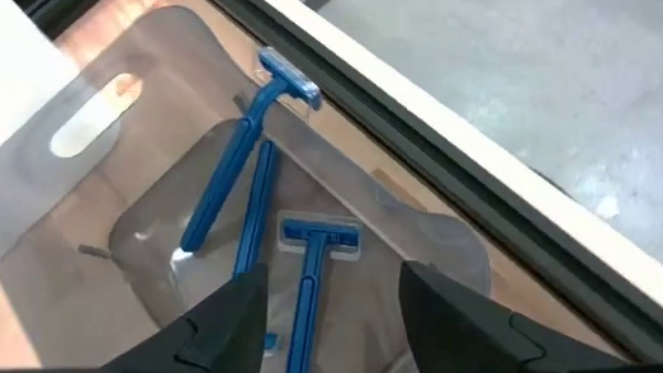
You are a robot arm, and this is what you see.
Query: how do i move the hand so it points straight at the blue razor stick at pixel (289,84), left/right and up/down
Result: Aligning the claw with the blue razor stick at pixel (289,84) in the gripper's own frame takes 0.016 m left and 0.045 m up.
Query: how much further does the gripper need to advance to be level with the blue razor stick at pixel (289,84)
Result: The fingertips would draw level with the blue razor stick at pixel (289,84) after a forward move of 0.099 m.
